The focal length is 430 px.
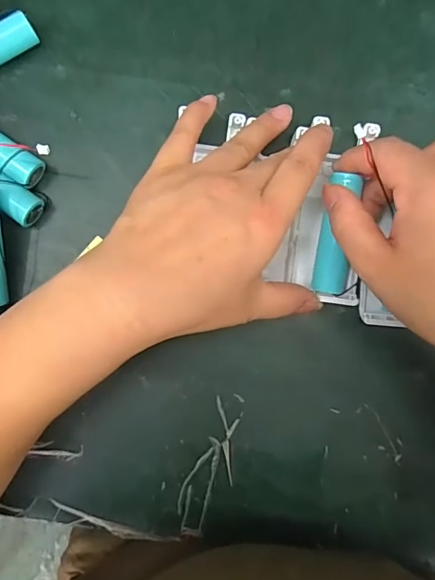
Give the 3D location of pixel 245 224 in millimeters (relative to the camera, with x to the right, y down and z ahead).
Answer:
(12, -29, 187)

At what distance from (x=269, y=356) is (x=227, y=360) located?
0.083 feet

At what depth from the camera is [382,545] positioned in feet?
0.865

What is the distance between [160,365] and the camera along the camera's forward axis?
0.831ft

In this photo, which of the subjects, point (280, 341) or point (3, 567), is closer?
point (280, 341)

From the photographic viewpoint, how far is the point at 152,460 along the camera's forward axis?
0.255 metres

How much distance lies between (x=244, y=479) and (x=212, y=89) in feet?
0.762

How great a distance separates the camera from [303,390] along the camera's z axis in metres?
0.261

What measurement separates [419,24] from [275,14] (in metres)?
0.087

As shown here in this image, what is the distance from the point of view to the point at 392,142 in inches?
7.78

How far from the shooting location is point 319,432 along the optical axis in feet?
0.855

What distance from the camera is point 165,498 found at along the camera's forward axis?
255 millimetres

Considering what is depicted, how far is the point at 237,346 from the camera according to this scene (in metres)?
0.258

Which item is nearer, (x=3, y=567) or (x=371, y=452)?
(x=371, y=452)

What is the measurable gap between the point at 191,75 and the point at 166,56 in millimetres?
19

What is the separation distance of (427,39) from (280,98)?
0.316ft

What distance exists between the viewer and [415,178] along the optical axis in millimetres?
182

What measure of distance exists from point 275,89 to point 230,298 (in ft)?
0.461

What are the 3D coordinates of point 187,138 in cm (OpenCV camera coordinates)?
(-1.5, -7.7, 21.5)

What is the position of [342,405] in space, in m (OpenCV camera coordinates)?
(0.074, 0.068, 0.261)

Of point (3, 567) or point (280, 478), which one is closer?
point (280, 478)
